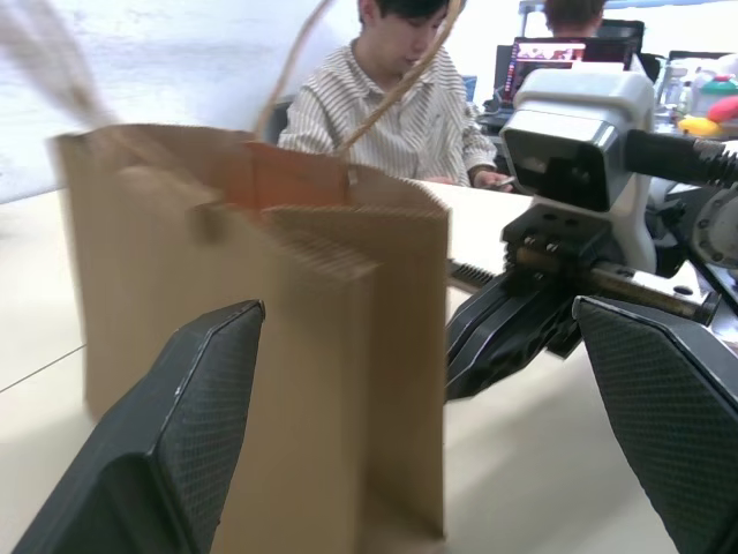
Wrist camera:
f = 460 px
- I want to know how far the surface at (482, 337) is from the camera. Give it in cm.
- 17.6 cm
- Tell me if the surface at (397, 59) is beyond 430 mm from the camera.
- Yes
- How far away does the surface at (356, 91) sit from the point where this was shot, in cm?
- 93.3 cm
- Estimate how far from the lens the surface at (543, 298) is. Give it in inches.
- 7.6 in
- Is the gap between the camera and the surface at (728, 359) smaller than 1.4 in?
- No
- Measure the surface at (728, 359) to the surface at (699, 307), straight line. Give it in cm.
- 12.1 cm
